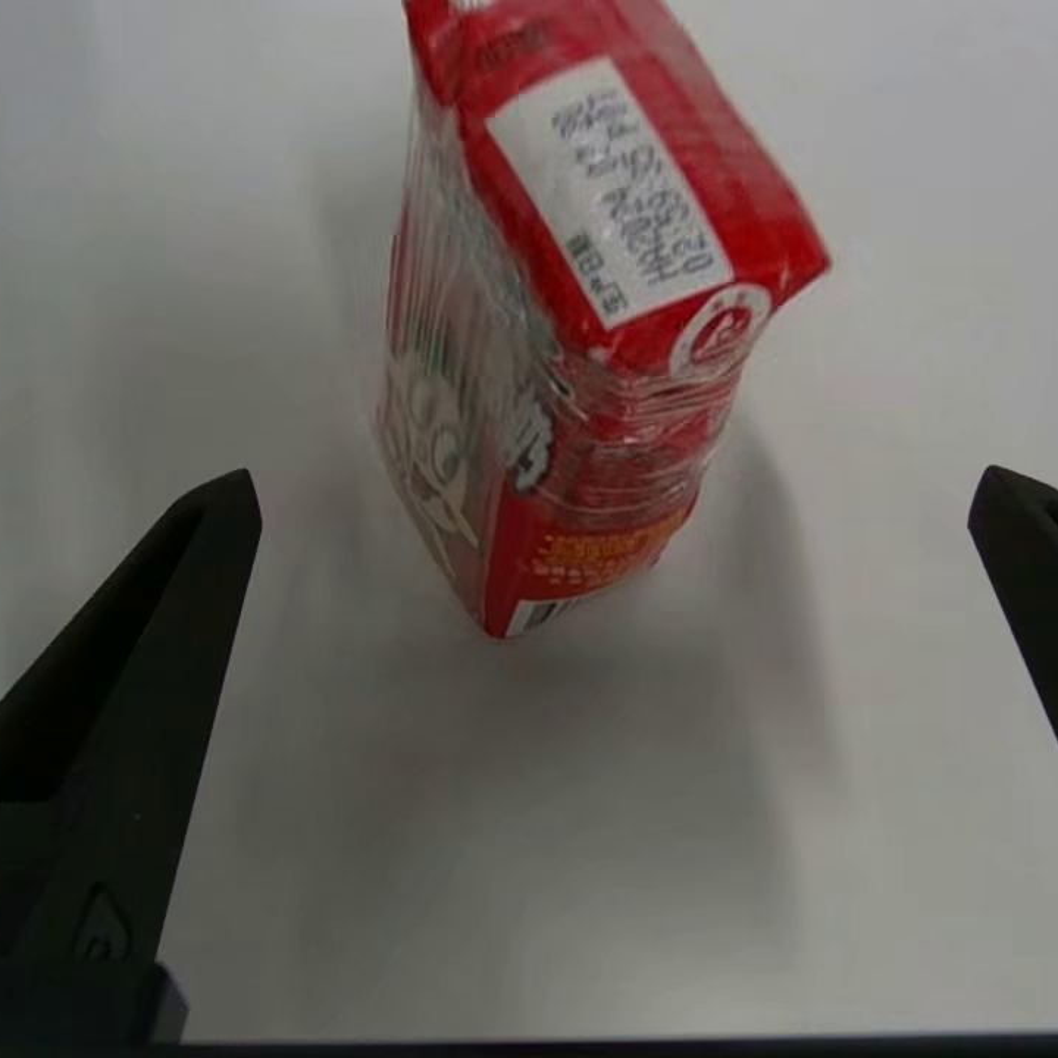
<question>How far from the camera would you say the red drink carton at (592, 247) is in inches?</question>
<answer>3.5 in</answer>
